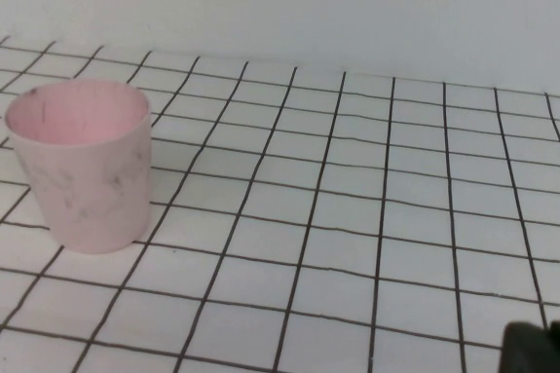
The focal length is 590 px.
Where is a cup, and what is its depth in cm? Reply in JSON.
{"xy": [84, 165], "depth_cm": 30.4}
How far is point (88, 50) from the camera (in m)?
0.558
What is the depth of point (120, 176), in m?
0.321
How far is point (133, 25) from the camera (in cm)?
55.7
